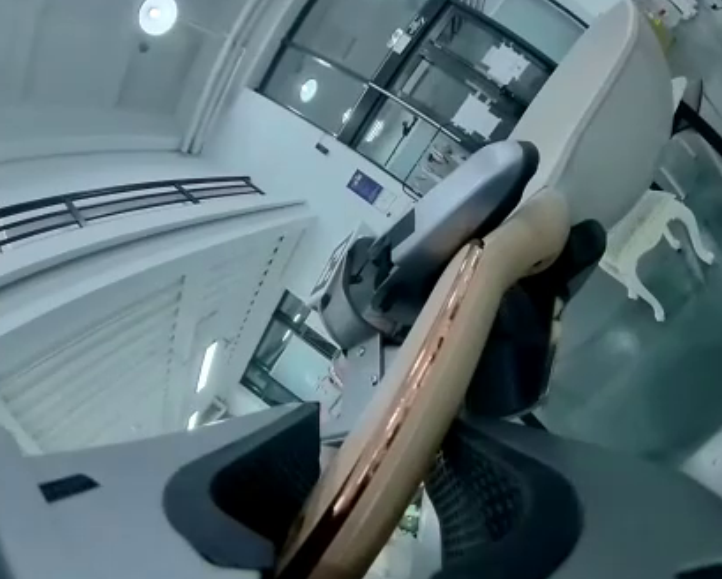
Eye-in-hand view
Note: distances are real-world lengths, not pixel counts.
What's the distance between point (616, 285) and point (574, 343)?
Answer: 36.3cm
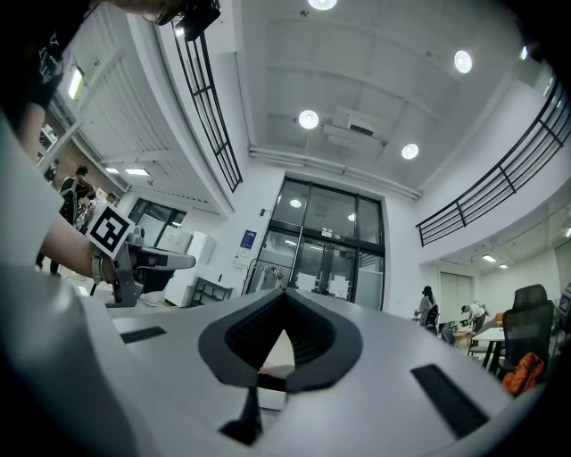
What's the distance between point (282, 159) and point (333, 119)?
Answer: 174.5cm
